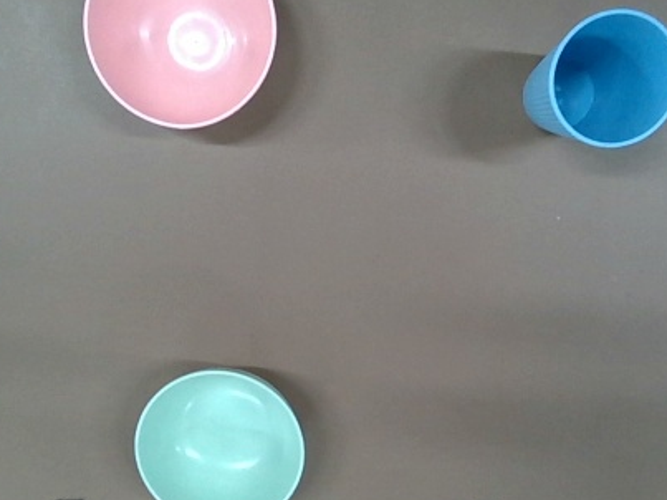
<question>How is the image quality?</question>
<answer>Slightly soft and grainy</answer>
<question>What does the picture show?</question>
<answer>A pink bowl, a mint green bowl and a blue cup sit on a plain grey-brown surface, seen from above.</answer>
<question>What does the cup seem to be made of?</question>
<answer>Plastic</answer>
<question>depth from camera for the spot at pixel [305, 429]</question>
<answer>Approx. 552 mm</answer>
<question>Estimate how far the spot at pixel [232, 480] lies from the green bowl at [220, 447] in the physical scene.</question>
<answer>Approx. 30 mm</answer>
